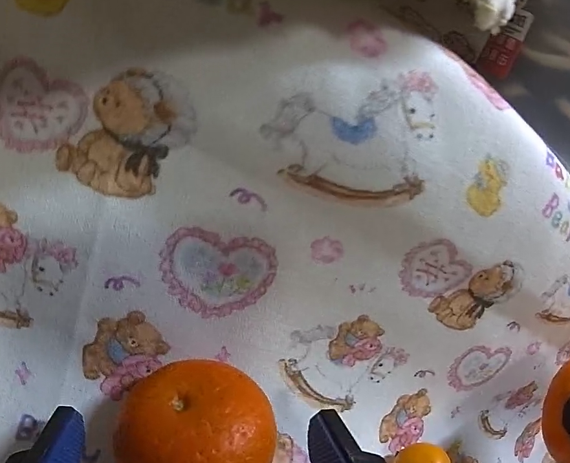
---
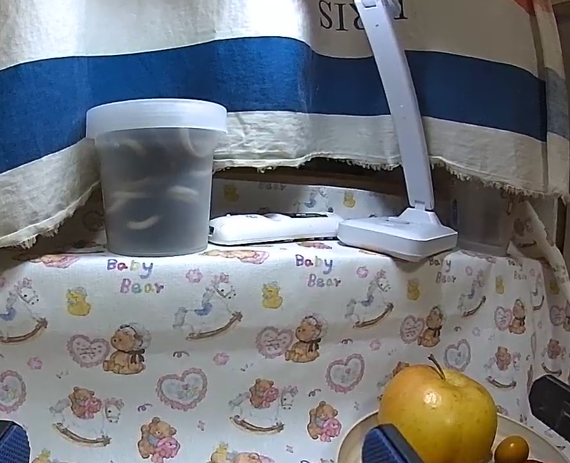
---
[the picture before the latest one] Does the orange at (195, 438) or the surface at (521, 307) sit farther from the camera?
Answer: The surface at (521, 307)
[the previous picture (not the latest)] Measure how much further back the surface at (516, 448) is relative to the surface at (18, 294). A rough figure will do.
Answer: Around 11 cm
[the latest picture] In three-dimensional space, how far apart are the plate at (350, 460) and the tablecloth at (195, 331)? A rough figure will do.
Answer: Around 14 cm
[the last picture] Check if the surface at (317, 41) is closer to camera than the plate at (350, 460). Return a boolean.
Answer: False
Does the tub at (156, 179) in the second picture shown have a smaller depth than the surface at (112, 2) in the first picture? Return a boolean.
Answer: False
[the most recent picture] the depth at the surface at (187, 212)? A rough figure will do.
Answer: Around 27 cm
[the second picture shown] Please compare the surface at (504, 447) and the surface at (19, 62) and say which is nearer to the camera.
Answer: The surface at (19, 62)
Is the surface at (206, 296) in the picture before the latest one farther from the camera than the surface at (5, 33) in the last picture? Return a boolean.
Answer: False
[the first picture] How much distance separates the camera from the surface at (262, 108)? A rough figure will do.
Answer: Around 9 cm
